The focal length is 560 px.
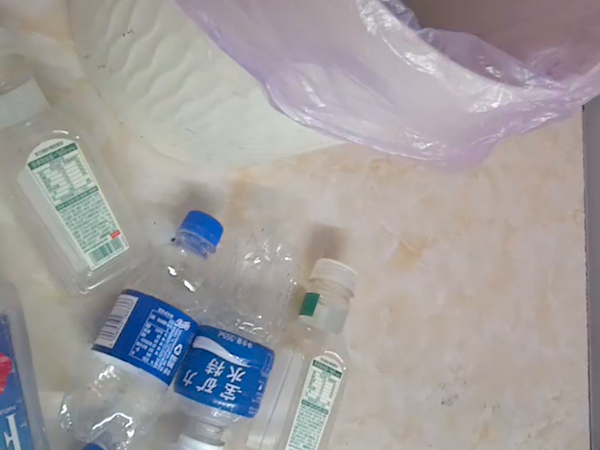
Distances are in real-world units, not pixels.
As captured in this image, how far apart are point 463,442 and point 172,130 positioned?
43.1 centimetres

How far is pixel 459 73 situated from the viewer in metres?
0.198

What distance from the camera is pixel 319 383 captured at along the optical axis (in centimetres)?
44.2

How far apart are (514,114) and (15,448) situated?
1.041 ft

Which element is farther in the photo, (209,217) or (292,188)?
(292,188)

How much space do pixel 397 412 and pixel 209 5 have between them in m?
0.433

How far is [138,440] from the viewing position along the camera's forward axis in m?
0.419

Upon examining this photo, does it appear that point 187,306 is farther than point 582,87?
Yes

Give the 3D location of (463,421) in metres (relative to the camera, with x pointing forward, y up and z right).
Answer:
(0.594, -0.194, 0.178)

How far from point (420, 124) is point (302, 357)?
0.261 metres

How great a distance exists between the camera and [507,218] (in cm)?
65.9

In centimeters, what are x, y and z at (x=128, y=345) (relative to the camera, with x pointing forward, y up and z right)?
(37.5, -7.1, -10.7)

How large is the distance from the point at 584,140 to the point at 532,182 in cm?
20.3

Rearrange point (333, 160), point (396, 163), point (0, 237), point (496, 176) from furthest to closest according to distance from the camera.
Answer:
point (496, 176) → point (396, 163) → point (333, 160) → point (0, 237)

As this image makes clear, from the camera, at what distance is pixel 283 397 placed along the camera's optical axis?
1.429 feet

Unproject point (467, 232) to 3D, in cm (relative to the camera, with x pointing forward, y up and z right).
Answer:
(62.0, -0.6, 19.3)

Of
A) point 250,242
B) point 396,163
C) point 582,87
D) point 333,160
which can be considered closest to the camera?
point 582,87

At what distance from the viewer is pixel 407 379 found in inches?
22.00

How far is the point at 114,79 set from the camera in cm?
37.9

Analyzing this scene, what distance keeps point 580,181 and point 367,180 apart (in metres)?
0.376

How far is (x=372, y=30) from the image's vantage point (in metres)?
0.183

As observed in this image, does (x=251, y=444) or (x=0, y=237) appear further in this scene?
(x=251, y=444)

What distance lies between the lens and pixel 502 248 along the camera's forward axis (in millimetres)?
649
